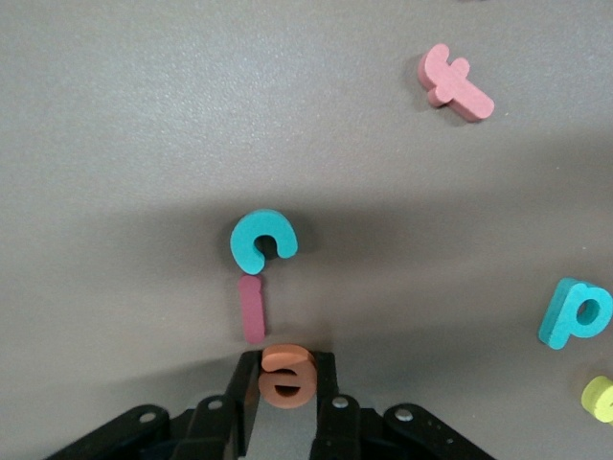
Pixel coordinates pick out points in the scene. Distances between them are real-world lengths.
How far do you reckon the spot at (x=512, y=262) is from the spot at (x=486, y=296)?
Measured in 3D, the distance from the spot at (x=512, y=262) to the spot at (x=486, y=296) is 1.9 cm.
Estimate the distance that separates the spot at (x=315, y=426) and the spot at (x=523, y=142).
The distance of the spot at (x=315, y=426) from the spot at (x=523, y=142) is about 14.9 cm.
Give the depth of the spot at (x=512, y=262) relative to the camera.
The distance between the lens and the spot at (x=512, y=262) is 15.8 cm.
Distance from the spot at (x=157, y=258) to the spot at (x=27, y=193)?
distance from the spot at (x=27, y=193) to the spot at (x=157, y=258) is roughly 5.1 cm
